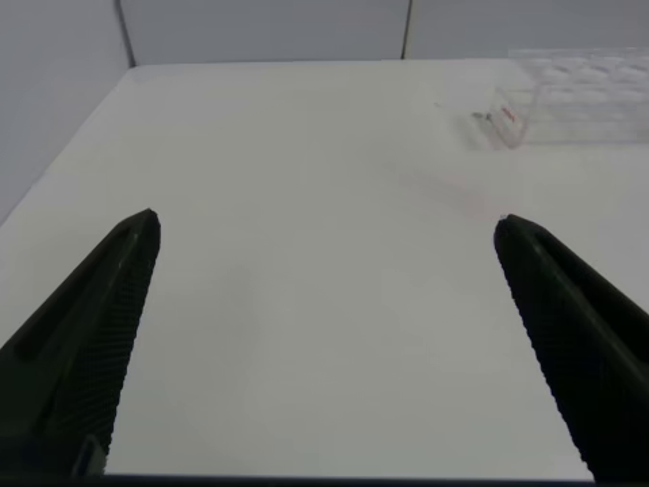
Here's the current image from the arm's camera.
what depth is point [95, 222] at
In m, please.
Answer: I'd estimate 0.347 m.
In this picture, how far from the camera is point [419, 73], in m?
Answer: 0.583 m from the camera.
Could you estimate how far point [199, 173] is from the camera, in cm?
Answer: I'd estimate 40.1 cm.
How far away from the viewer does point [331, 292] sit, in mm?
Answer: Looks like 303 mm.
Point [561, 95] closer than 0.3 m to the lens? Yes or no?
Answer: no
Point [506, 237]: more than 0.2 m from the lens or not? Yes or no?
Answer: no
